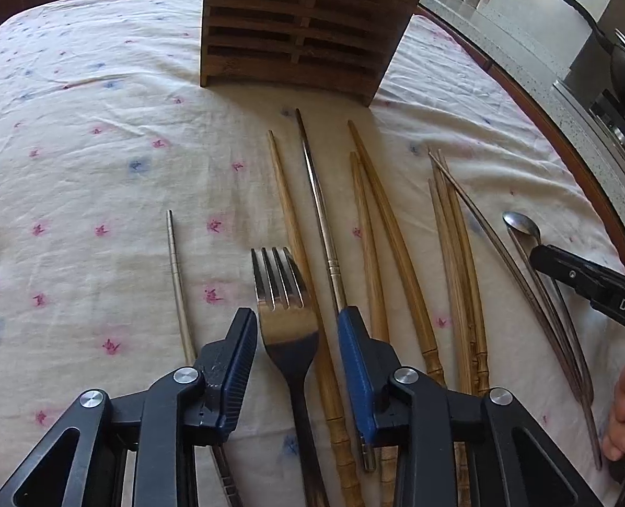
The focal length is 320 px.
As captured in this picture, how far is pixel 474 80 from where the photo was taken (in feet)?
1.26

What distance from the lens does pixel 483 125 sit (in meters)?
0.29

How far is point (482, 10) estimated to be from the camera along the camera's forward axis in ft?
2.20

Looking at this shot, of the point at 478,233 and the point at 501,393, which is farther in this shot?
the point at 478,233

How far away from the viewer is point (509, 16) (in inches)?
23.68

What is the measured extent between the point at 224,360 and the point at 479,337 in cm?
14.0

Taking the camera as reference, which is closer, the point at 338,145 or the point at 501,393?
the point at 501,393

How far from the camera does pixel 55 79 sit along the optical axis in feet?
0.58

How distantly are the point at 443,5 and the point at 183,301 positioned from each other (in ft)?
2.38

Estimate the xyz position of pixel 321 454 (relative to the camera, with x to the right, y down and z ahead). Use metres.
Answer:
(0.005, 0.084, 0.115)

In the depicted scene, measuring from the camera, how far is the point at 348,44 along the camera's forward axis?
0.20 meters

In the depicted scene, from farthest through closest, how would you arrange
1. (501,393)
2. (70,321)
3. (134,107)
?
(134,107)
(70,321)
(501,393)

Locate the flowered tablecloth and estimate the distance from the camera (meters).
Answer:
(48, 153), 0.144 meters

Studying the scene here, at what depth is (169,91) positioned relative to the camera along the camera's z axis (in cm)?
19.8

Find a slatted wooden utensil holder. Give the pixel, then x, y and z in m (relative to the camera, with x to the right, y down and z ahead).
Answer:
[303,11], at (-0.003, -0.162, 0.173)

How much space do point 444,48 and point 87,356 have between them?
59.6 cm

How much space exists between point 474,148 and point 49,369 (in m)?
0.35

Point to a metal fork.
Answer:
(284, 309)

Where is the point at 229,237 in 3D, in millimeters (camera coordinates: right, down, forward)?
(-40, -8, 154)

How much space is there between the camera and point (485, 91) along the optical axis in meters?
0.38
